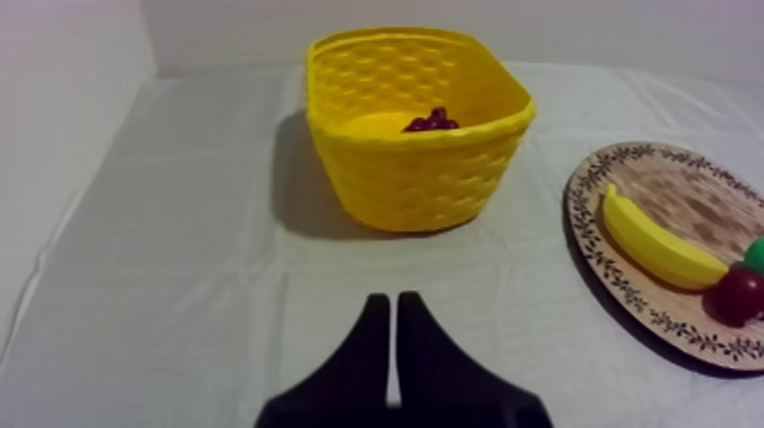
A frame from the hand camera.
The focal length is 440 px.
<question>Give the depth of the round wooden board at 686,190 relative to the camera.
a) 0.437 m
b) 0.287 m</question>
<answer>a)</answer>
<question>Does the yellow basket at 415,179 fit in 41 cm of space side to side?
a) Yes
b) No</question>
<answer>a)</answer>
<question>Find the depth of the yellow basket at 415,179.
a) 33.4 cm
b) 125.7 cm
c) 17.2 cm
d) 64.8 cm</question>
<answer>a)</answer>
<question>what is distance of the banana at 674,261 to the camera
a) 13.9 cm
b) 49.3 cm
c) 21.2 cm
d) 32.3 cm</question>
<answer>d)</answer>
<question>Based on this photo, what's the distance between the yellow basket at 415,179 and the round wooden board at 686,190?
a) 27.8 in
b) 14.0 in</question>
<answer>b)</answer>
